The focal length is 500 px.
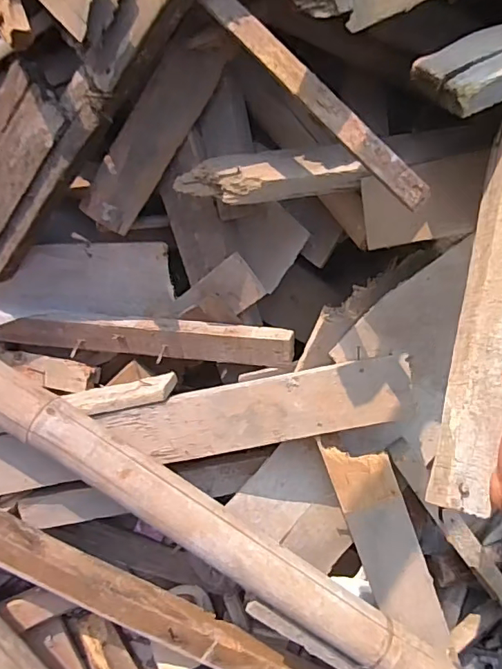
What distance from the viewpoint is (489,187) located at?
0.53 m

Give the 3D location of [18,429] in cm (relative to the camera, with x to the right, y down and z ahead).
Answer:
(-32.1, 13.8, 71.8)

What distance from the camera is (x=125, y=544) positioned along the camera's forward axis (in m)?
0.97

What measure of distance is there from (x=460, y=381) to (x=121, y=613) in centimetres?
71.1

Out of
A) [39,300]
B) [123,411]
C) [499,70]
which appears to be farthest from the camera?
[39,300]

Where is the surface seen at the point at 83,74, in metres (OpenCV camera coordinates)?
(-0.206, -0.320, 0.698)

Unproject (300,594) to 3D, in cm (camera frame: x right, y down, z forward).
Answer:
(7.4, 38.5, 69.6)

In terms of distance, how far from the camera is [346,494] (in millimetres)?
769

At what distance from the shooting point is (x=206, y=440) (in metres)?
0.79

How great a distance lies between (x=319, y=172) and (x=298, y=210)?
0.16 meters

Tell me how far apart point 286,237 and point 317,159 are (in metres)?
0.15

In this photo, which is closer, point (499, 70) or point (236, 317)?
point (499, 70)

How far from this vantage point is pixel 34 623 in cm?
93.2

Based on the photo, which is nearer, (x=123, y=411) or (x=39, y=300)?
(x=123, y=411)

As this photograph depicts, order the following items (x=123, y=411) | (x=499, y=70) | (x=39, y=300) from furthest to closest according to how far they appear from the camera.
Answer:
(x=39, y=300)
(x=123, y=411)
(x=499, y=70)

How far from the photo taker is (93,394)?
0.84m

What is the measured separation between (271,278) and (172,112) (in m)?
0.28

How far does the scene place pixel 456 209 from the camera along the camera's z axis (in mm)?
644

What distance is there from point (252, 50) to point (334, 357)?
0.43 meters

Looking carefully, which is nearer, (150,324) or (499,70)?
(499,70)

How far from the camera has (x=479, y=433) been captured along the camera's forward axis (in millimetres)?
479

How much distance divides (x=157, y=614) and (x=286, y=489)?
0.32m

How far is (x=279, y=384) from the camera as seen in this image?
0.77m
